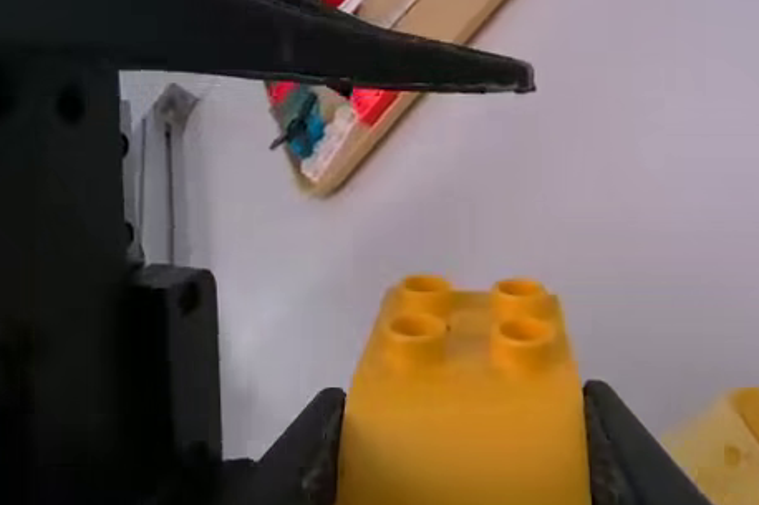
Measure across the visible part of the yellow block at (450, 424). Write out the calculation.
True span ≈ 3.0 cm
Edges: (343, 424), (582, 424)
Span in the image = 582 - 343 = 239 px
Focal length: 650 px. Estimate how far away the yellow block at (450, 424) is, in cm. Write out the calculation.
Depth = focal length · true span / span in the image = 650 · 3.0 / 239 = 8.2 cm
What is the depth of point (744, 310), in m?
0.251
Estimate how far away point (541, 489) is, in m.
0.078
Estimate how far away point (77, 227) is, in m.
0.110
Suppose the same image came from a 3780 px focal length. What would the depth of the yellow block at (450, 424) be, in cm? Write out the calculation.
Depth = focal length · true span / span in the image = 3780 · 3.0 / 239 = 47.4 cm
